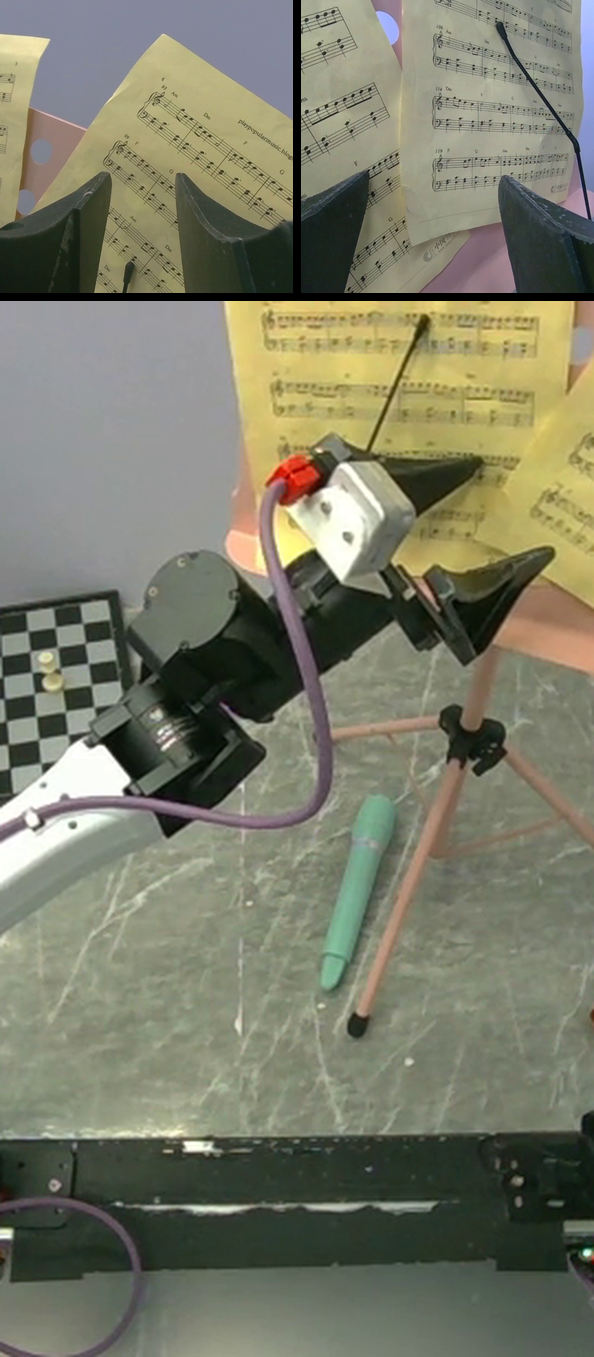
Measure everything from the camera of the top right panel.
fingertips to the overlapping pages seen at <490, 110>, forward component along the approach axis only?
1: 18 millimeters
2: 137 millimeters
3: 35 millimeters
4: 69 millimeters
4
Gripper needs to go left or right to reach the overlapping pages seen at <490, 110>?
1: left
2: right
2
